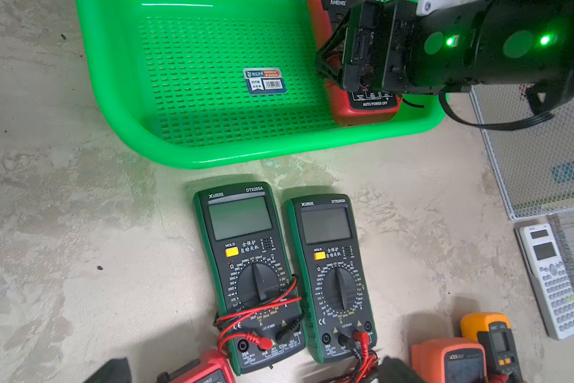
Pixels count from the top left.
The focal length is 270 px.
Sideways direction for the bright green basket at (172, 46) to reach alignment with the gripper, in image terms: right.
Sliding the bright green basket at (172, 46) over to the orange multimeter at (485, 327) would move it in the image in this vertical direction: down.
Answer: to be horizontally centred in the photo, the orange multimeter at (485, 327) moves left.
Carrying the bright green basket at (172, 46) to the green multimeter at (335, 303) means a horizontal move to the right in the frame.
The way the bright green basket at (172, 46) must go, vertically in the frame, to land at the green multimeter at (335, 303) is down.
